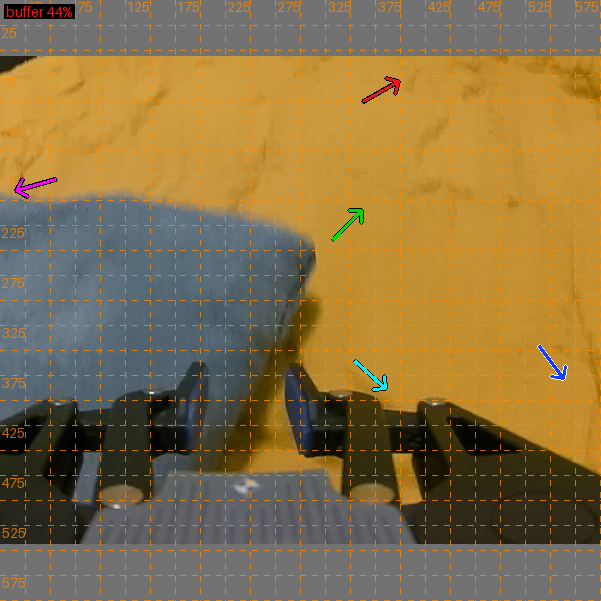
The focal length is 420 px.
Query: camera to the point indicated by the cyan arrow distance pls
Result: Approx. 10.3in
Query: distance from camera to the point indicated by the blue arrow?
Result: Approx. 10.3in
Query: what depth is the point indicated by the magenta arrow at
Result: Approx. 16.9in
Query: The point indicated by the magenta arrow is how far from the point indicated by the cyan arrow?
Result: Approx. 18.6in
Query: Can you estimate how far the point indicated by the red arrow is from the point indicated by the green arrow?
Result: Approx. 16.2in
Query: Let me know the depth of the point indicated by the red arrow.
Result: Approx. 25.8in
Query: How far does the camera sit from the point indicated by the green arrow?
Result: Approx. 15.4in
